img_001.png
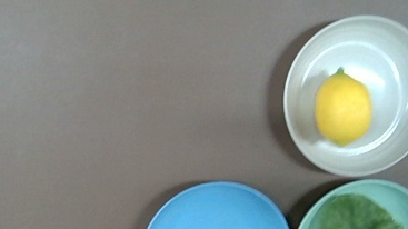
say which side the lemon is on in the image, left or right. right
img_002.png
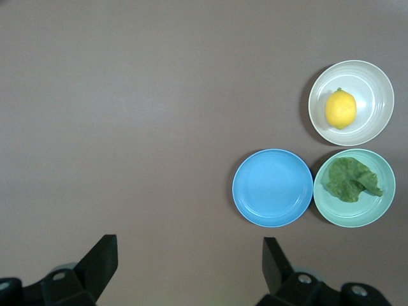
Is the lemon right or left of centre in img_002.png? right
